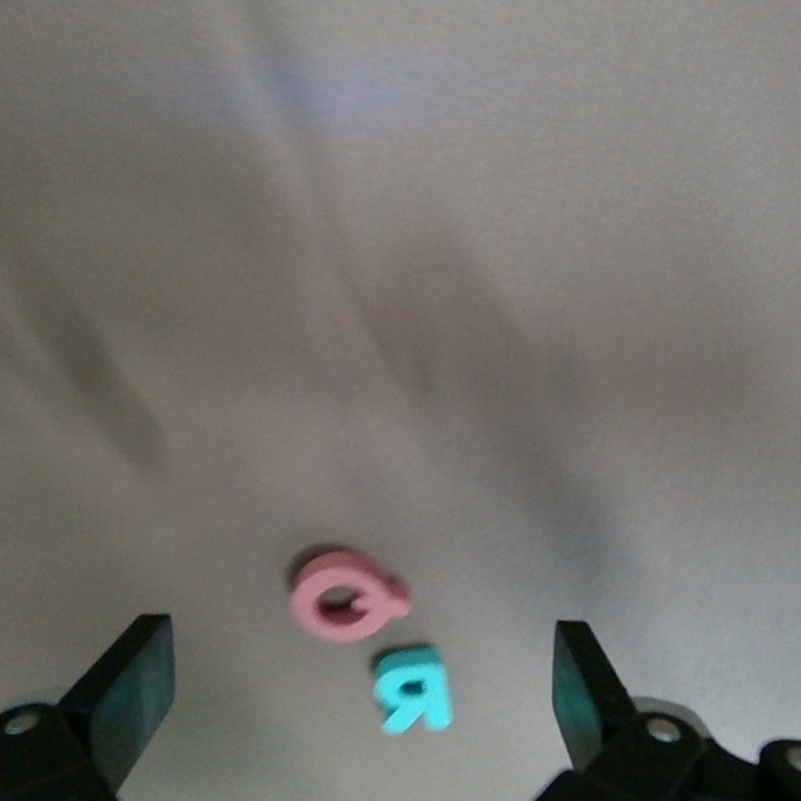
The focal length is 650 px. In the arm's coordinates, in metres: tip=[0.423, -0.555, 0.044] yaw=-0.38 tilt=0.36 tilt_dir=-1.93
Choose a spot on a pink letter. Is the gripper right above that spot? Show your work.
Pink letter: at (379, 601)
Going straight down, the gripper lands at: (371, 530)
Error right in the image ≈ 0.001 m
Error up in the image ≈ -0.024 m
Image right, in the arm's axes = (cos(yaw), sin(yaw)) = (cos(-0.38), sin(-0.38)) = (0.929, -0.371)
Image up, in the arm's axes = (-sin(yaw), cos(yaw)) = (0.371, 0.929)
Move = error right · image right + error up · image up = 0.001 · (0.929, -0.371) + (-0.024) · (0.371, 0.929) = (-0.008, -0.023) m
Target = tip + move = (0.423, -0.555) + (-0.008, -0.023) = (0.415, -0.578) m
Distance to move = √((-0.008)² + (-0.023)²) = 0.024 m
Lined up (within 0.02 m)? 0.024 ≥ 0.02, so no
